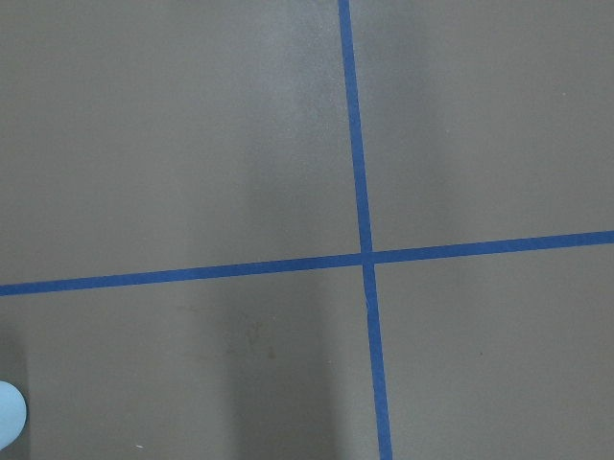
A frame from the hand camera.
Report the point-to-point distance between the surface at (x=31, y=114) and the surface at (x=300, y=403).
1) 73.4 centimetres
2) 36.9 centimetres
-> 2)
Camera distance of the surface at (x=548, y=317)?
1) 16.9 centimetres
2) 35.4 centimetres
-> 2)
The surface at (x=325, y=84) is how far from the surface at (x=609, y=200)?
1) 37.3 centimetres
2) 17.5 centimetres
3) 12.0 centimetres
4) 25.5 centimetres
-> 4)
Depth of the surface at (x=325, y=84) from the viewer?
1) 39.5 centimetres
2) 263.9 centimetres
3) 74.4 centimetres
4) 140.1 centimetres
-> 1)
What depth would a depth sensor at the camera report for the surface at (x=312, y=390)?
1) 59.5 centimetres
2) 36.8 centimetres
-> 2)
